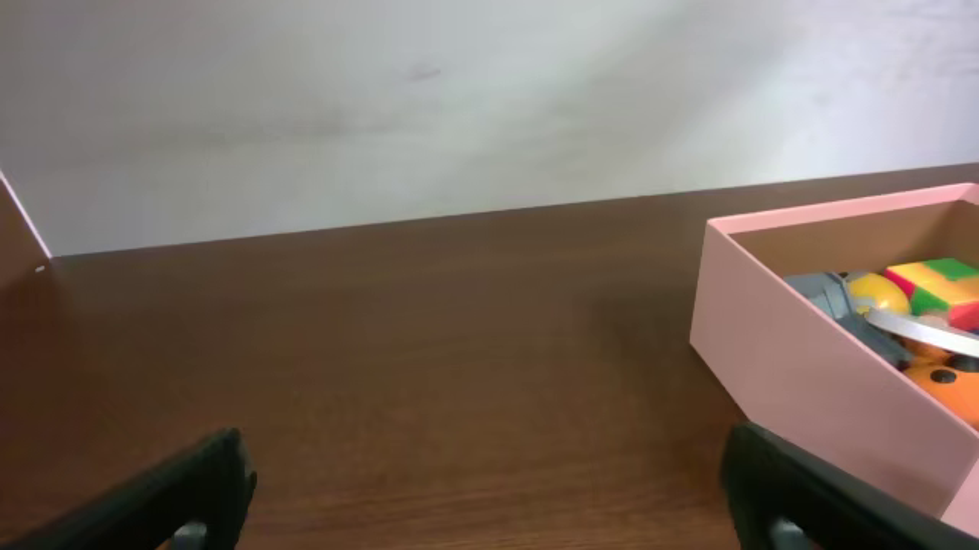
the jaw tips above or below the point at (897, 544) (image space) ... above
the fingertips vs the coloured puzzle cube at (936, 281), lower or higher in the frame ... lower
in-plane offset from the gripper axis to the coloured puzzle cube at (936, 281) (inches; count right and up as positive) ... (11.6, -2.9)
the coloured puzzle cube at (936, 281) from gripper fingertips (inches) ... 14.8
